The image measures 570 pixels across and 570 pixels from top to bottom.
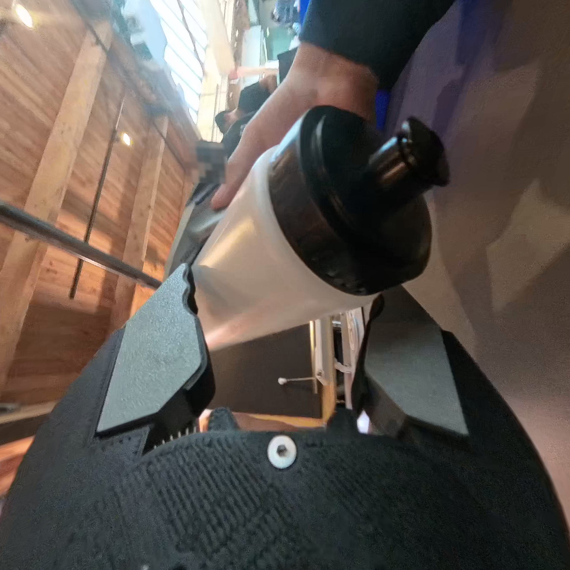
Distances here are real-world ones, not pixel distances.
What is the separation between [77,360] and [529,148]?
370.8cm

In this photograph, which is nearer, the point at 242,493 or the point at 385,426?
the point at 242,493

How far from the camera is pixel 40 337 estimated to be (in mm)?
2344

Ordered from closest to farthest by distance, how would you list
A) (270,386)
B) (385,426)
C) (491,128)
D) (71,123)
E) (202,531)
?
(202,531)
(385,426)
(491,128)
(270,386)
(71,123)

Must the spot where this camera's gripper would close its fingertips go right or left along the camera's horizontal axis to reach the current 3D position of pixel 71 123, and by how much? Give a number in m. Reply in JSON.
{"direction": "left", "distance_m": 2.264}

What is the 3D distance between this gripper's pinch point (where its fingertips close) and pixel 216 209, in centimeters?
6.5

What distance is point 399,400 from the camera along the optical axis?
6.3 cm

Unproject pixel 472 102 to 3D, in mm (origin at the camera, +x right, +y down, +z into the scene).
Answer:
(121, -117, 154)

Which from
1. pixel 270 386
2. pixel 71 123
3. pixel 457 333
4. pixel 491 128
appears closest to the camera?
pixel 491 128

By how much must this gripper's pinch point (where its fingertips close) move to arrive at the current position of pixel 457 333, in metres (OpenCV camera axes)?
(0.128, 0.051, 0.025)

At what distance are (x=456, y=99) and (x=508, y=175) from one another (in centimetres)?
8.2

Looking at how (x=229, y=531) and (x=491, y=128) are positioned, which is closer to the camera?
(x=229, y=531)

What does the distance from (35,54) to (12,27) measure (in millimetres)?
202

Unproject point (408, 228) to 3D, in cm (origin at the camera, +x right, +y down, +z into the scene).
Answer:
(4.0, -1.8, 7.7)

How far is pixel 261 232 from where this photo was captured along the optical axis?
3.14 inches

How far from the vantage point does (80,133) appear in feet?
8.329

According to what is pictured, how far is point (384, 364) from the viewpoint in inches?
2.86

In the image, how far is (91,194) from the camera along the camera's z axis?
297.1 centimetres

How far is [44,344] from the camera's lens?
2378 mm

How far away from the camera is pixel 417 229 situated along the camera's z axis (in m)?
0.080

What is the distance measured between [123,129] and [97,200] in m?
1.355

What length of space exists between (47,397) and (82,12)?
4.334 m

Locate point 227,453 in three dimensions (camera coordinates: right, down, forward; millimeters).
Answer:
(-12, 35, 49)

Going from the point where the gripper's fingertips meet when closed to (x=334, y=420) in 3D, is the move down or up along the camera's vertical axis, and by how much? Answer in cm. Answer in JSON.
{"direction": "down", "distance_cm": 4.8}

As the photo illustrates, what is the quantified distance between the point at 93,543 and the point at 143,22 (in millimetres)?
4336

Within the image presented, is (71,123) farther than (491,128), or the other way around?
(71,123)

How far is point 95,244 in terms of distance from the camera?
300.4 centimetres
